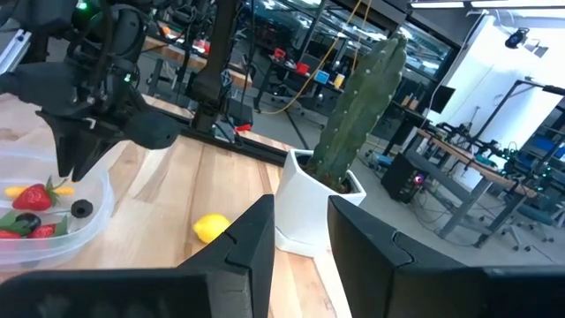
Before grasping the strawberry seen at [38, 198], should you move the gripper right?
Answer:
no
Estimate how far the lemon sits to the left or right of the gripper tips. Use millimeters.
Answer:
Maybe 105mm left.
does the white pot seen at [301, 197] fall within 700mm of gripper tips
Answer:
yes
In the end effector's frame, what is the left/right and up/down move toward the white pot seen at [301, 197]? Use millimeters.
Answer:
The alignment correction needed for the white pot seen at [301, 197] in the gripper's frame is 20mm right and 156mm down.
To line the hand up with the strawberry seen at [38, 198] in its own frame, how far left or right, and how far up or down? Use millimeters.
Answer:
It's 287mm left and 101mm down in the gripper's frame.
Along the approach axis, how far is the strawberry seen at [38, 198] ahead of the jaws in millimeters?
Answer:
Estimated 191mm.
